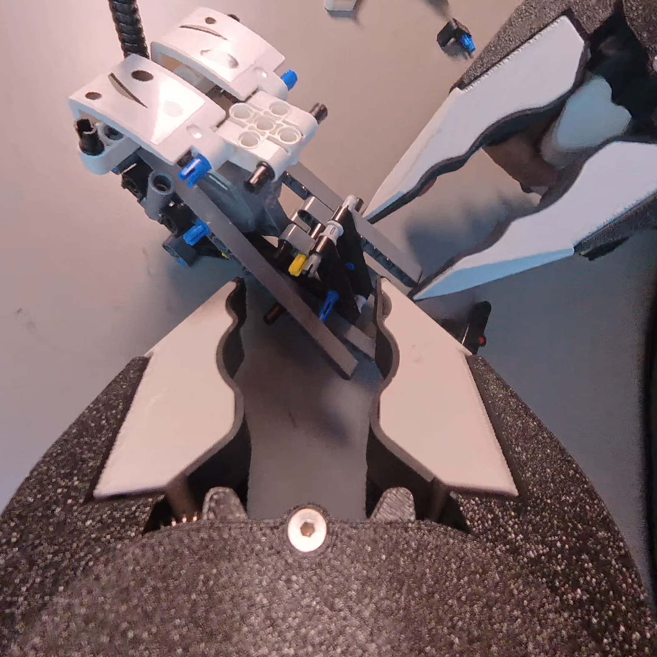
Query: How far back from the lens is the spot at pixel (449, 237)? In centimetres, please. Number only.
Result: 21.9
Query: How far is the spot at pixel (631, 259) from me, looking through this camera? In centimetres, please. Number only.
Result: 29.2
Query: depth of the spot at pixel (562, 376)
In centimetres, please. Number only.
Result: 23.3
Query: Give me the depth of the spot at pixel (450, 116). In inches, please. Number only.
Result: 5.3
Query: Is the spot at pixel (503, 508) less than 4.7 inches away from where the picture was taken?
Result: Yes
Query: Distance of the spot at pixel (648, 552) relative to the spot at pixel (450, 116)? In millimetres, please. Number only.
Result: 293
